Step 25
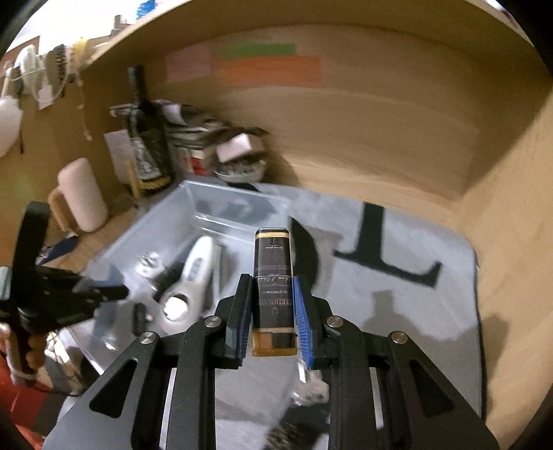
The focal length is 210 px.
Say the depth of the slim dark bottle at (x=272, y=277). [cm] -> Roughly 11.9 centimetres.
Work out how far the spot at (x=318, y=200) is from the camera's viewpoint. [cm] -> 37.8 centimetres.
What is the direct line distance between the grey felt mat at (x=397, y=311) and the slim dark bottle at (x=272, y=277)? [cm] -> Around 18.7 centimetres, point to point.
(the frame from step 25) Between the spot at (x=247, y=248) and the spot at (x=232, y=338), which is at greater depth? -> The spot at (x=247, y=248) is more distant.
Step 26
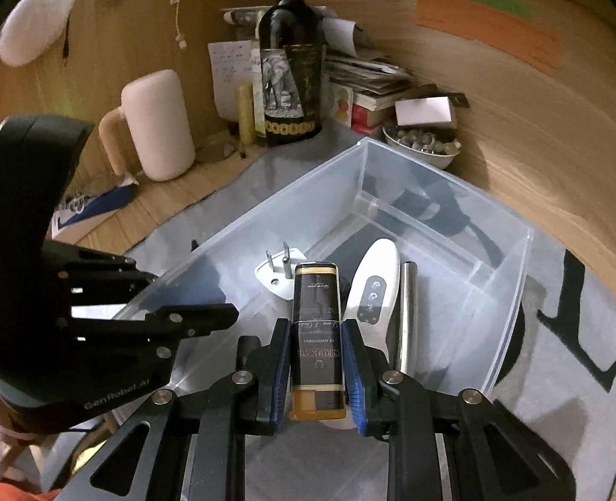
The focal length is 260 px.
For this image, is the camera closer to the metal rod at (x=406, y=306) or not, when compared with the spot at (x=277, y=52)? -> yes
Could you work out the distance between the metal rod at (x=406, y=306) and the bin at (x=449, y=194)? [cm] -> It's about 9.5 centimetres.
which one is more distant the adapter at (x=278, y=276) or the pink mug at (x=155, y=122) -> The pink mug is farther.
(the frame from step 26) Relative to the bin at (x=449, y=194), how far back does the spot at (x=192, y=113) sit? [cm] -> It's 18.0 centimetres deeper.
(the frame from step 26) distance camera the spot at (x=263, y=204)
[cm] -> The spot at (x=263, y=204) sits about 15.8 centimetres away.
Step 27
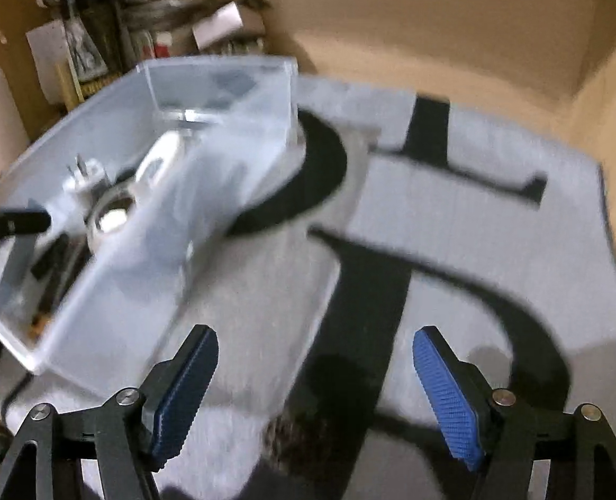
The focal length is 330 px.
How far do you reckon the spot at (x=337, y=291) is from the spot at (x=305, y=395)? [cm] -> Roughly 6.3 centimetres in a straight line.
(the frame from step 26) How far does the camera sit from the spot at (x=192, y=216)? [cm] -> I'd say 26.2 centimetres.
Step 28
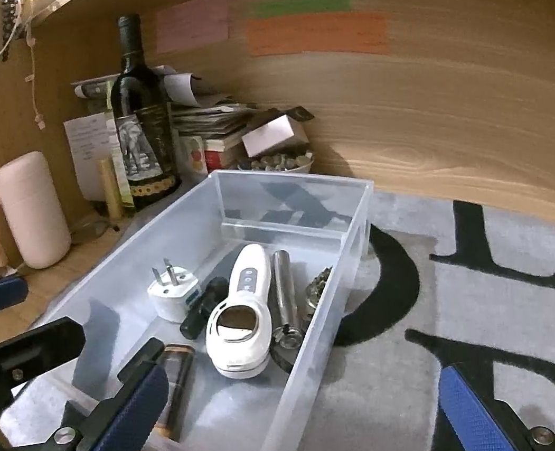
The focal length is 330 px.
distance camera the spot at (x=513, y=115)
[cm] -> Around 35.0 centimetres.
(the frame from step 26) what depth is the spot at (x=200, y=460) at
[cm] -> It's 4.3 centimetres away.
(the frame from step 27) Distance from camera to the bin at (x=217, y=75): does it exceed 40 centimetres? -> no
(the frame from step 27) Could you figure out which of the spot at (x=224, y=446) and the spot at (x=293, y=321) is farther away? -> The spot at (x=293, y=321) is deeper.
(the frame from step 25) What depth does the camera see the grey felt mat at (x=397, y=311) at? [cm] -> Maybe 20.8 centimetres.
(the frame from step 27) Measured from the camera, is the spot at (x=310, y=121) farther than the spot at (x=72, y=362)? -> yes
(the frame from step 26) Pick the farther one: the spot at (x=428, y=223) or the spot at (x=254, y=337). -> The spot at (x=428, y=223), I'd say.
